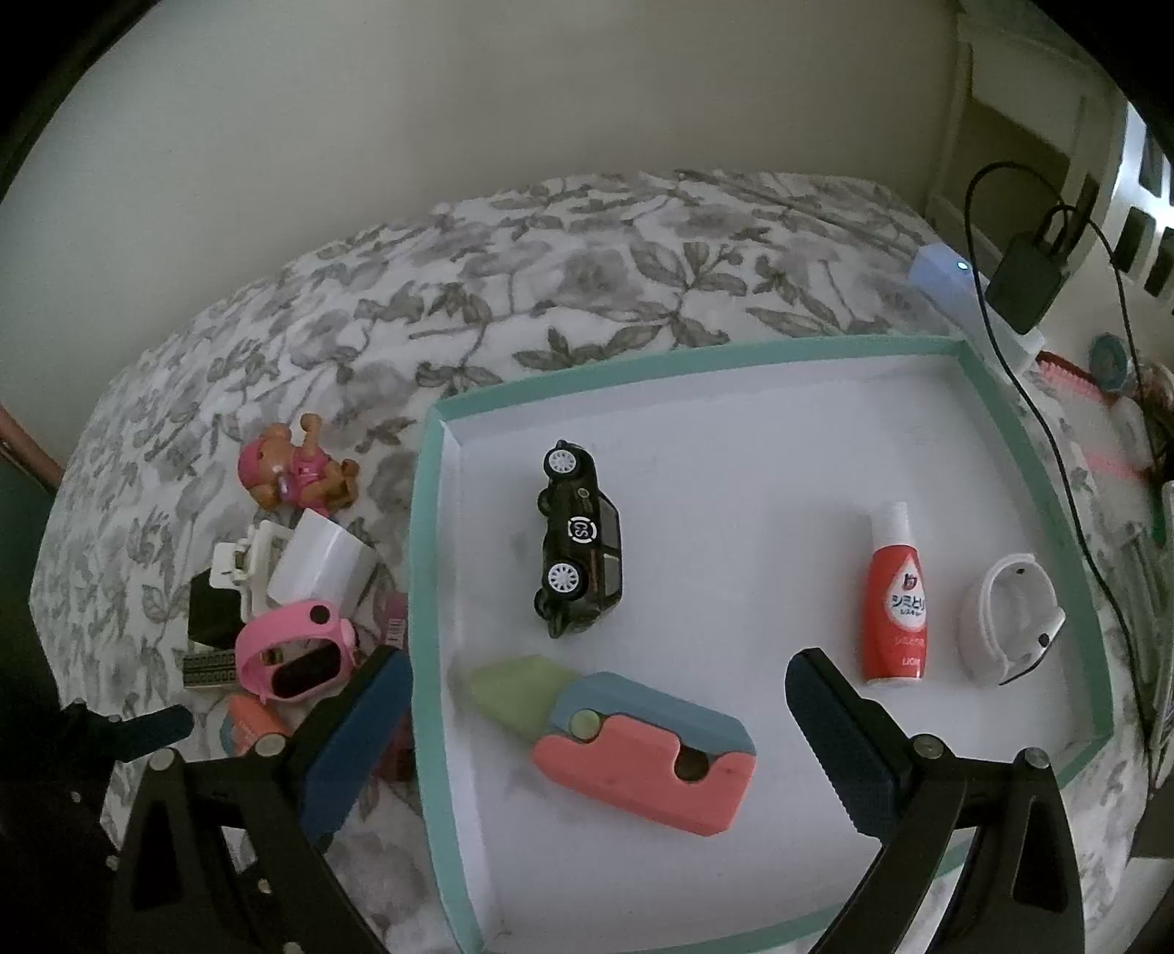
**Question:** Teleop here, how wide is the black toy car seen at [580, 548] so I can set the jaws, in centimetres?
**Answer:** 2.6

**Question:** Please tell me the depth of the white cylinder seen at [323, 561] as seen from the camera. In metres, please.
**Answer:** 0.159

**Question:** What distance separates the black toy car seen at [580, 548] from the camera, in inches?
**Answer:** 5.9

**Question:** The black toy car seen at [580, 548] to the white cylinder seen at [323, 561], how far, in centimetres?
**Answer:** 10.6

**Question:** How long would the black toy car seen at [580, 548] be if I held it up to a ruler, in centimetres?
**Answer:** 6.6

